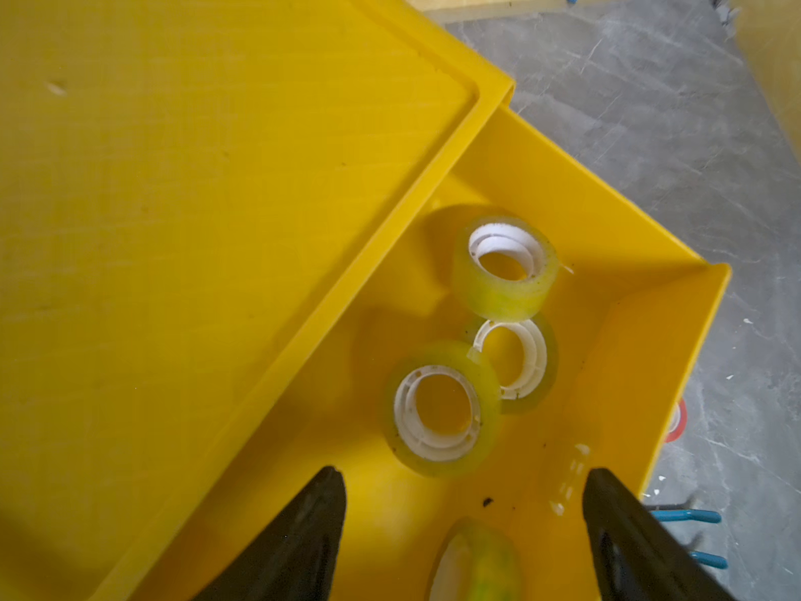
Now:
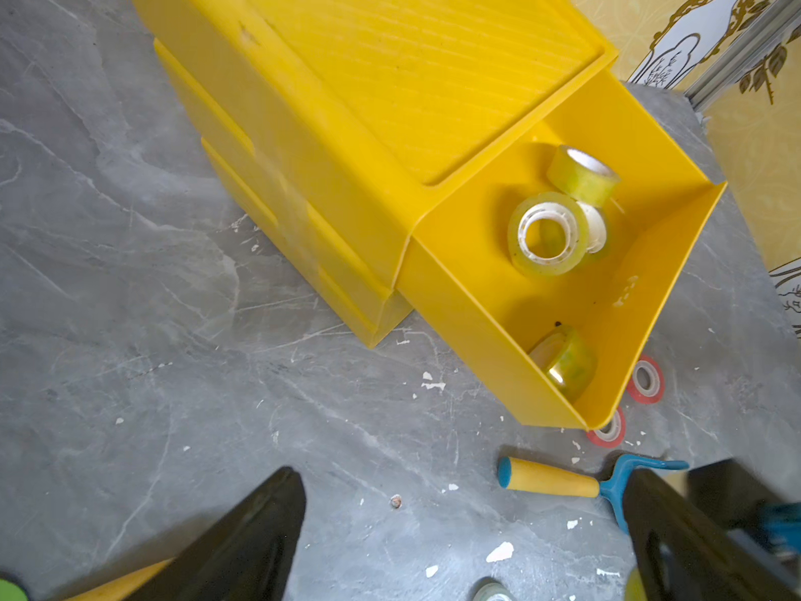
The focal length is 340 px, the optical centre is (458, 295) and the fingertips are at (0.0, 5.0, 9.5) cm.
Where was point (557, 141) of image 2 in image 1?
[468, 200]
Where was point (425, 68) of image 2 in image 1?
[105, 281]
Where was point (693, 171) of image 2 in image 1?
[672, 244]
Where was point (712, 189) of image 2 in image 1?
[707, 270]
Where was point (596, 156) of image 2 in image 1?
[523, 221]
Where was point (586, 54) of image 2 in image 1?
[450, 107]
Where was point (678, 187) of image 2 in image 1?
[653, 262]
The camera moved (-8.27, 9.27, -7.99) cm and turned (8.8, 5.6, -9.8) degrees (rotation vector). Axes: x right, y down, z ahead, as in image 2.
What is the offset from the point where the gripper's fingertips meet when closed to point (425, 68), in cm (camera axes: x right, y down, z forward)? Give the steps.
Same point in image 1: (105, 281)
Lens distortion: small
Without the rotation = (105, 281) rotated by (-8.8, -5.6, 9.8) degrees = (36, 265)
Shift in x = 36 - 425 = -389 px
Pixels from centre = 36 - 458 = -422 px
Depth = (focal length * move right - pixels from centre * move ahead) / shift = (340 * (-8.27) - (-422) * (-7.99)) / (-389) = (-2811.8 - 3371.78) / (-389) = -6183.58 / (-389) = 15.9 cm
Right of the camera: about -1.6 cm
Down from the camera: about -9.9 cm
Offset = (right, down, depth) - fingertips = (-1.6, -9.9, 15.9) - (0.0, 5.0, 9.5) = (-1.6, -14.9, 6.4) cm
Between the fingers? no
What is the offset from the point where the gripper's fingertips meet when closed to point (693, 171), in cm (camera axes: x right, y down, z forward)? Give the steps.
Same point in image 1: (672, 244)
Lens distortion: small
Without the rotation = (672, 244) rotated by (-8.8, -5.6, 9.8) degrees = (629, 330)
Shift in y = 330 - 171 = 159 px
Pixels from centre = 330 - 295 = 35 px
Depth = (focal length * move down - pixels from centre * move ahead) / shift = (340 * 9.27 - 35 * (-7.99)) / 159 = (3151.8 - (-279.65)) / 159 = 3431.45 / 159 = 21.6 cm
Right of the camera: about 14.9 cm
Down from the camera: about -7.4 cm
Offset = (right, down, depth) - fingertips = (14.9, -7.4, 21.6) - (0.0, 5.0, 9.5) = (14.9, -12.4, 12.1) cm
Between the fingers? no
